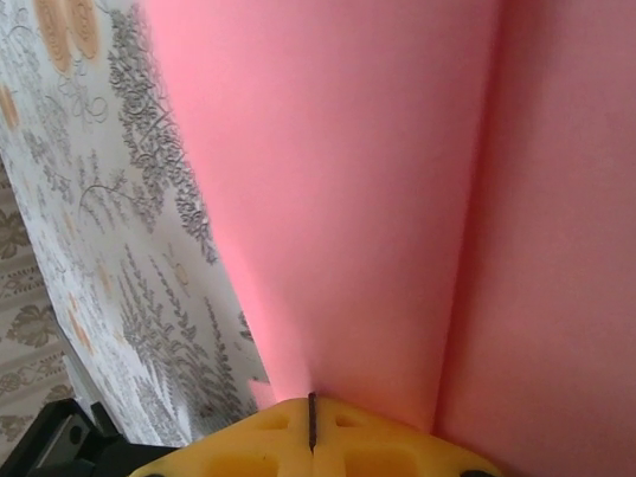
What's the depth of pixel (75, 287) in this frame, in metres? It's about 0.348 metres away.
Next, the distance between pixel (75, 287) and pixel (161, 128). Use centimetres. 27.3 centimetres or so.
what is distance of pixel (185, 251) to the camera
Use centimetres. Its depth is about 14.0 centimetres.
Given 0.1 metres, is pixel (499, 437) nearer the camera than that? yes
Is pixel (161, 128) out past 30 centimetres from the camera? no
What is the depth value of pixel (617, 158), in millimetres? Maybe 42 millimetres.
